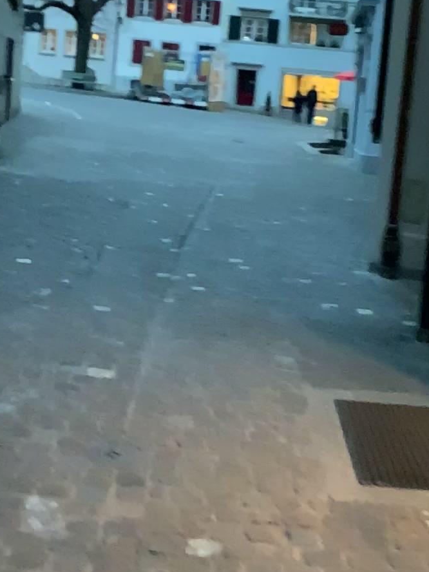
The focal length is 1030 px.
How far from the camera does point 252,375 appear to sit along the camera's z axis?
4.47 meters

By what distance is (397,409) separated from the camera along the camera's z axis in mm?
4172

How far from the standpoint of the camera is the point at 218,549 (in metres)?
2.85

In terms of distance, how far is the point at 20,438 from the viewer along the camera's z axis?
3.49 meters

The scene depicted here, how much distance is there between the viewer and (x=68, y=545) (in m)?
2.80
